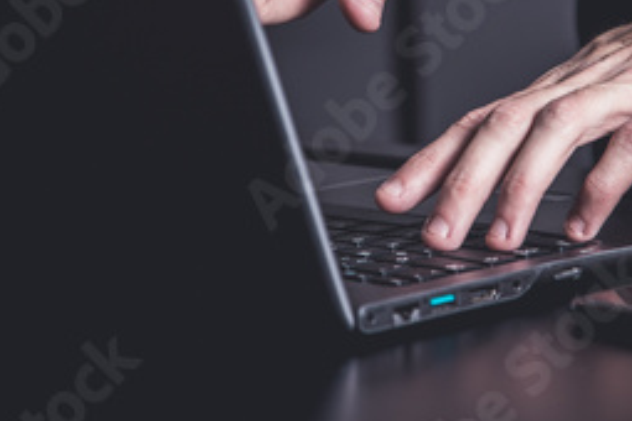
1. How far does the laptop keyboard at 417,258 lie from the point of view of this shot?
about 86.3 cm
